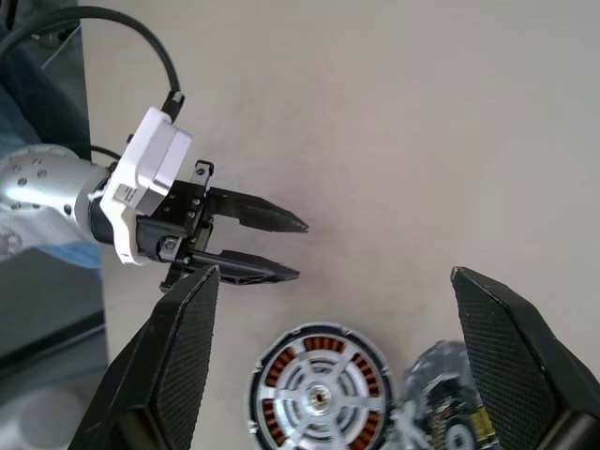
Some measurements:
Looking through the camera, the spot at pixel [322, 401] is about 21 cm away.
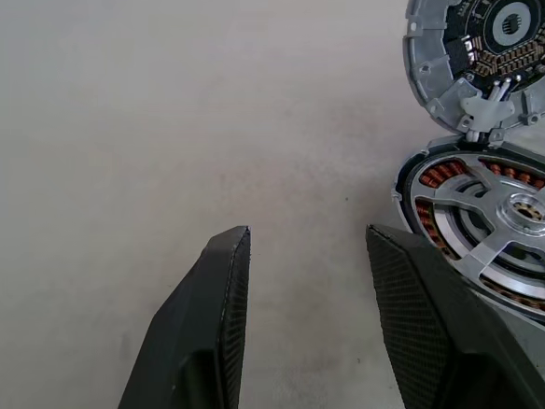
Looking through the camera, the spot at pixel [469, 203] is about 16 cm away.
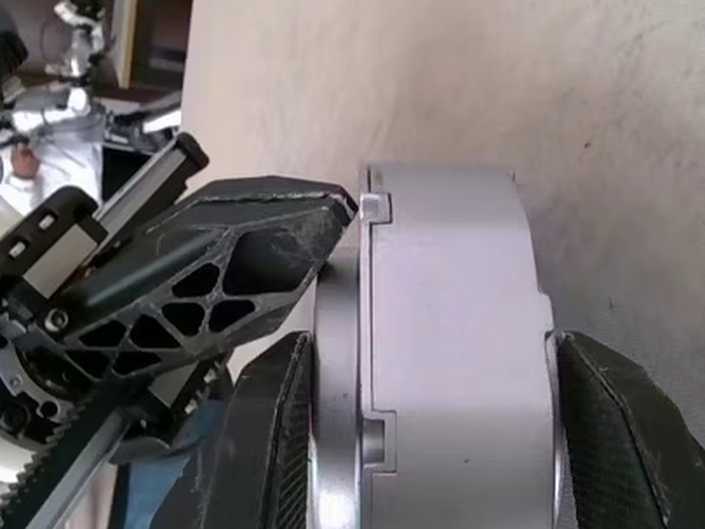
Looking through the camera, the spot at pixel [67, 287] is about 14 cm away.
